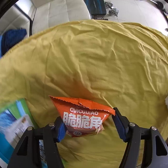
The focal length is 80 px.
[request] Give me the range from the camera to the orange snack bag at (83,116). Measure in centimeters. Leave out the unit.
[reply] 8.8
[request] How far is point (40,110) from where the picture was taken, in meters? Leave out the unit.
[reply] 0.126
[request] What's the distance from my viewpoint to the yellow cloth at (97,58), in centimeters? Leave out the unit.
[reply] 11.3
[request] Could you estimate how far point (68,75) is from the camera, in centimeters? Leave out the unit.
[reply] 11.4
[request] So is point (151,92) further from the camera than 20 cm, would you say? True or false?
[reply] false
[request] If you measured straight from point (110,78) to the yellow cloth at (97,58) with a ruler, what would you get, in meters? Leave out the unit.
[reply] 0.037
